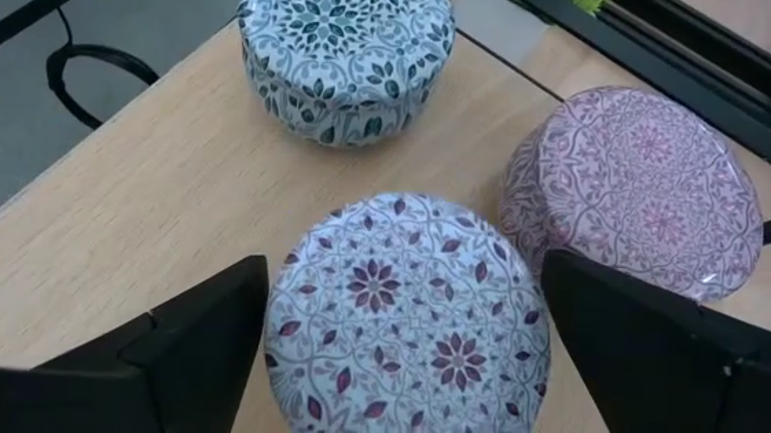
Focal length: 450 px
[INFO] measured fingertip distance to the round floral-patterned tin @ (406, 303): 15 millimetres.
